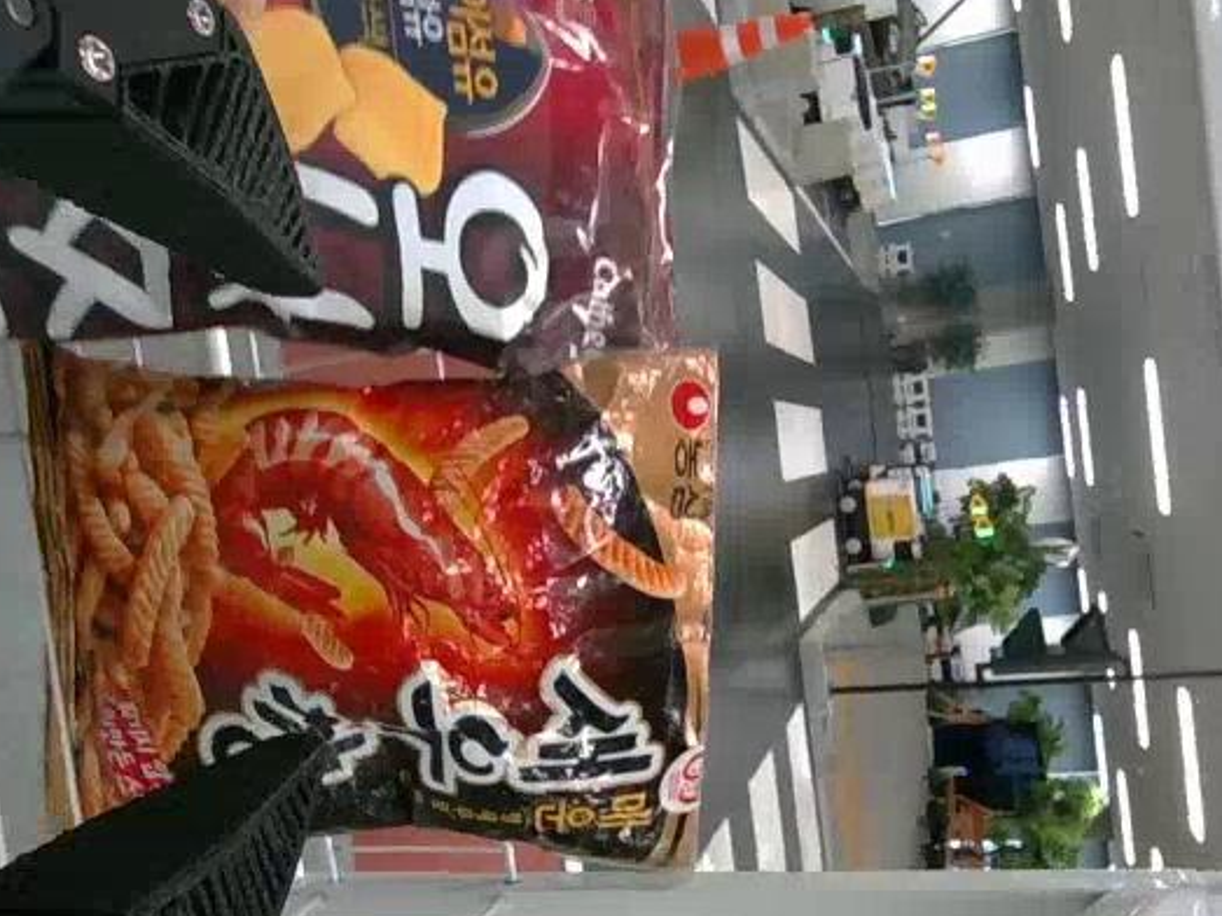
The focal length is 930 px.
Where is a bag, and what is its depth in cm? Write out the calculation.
Position in the image: (452, 576)
Opposite edges: (51, 606), (708, 608)
Size in pixels = sqrt((708 - 51)^2 + (608 - 606)^2) = 657 px
Physical size: about 19.6 cm
Depth = focal length * physical size / size in pixels = 930 * 19.6 / 657 = 27.7 cm
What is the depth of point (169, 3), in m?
0.12
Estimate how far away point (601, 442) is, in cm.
26.9
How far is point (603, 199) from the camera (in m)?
0.30
